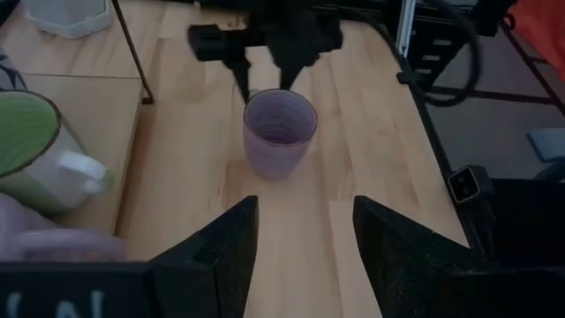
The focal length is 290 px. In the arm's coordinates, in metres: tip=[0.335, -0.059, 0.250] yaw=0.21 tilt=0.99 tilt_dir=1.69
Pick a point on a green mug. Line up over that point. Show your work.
Green mug: pixel (51, 176)
Spot straight below the gripper: (262, 314)
Gap right in the image ≈ -0.187 m
Gap up in the image ≈ 0.078 m
Image right, in the arm's axes = (cos(yaw), sin(yaw)) = (cos(0.21), sin(0.21)) = (0.978, 0.208)
Image up, in the arm's axes = (-sin(yaw), cos(yaw)) = (-0.208, 0.978)
Move = gap right × image right + gap up × image up = -0.187 × (0.978, 0.208) + 0.078 × (-0.208, 0.978) = (-0.199, 0.037) m
Goal = tip + move = (0.335, -0.059) + (-0.199, 0.037) = (0.136, -0.022) m
Length of the move = √((-0.199)² + 0.037²) = 0.202 m
Lined up before moving (within 0.02 m)? 0.202 ≥ 0.02, so no
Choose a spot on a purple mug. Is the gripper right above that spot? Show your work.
Purple mug: pixel (279, 113)
Spot straight below the gripper: (262, 314)
Gap right in the image ≈ 0.006 m
Gap up in the image ≈ 0.229 m
Image right, in the arm's axes = (cos(yaw), sin(yaw)) = (cos(0.21), sin(0.21)) = (0.978, 0.208)
Image up, in the arm's axes = (-sin(yaw), cos(yaw)) = (-0.208, 0.978)
Move = gap right × image right + gap up × image up = 0.006 × (0.978, 0.208) + 0.229 × (-0.208, 0.978) = (-0.042, 0.225) m
Goal = tip + move = (0.335, -0.059) + (-0.042, 0.225) = (0.293, 0.166) m
Length of the move = √((-0.042)² + 0.225²) = 0.229 m
Lined up (within 0.02 m)? 0.229 ≥ 0.02, so no
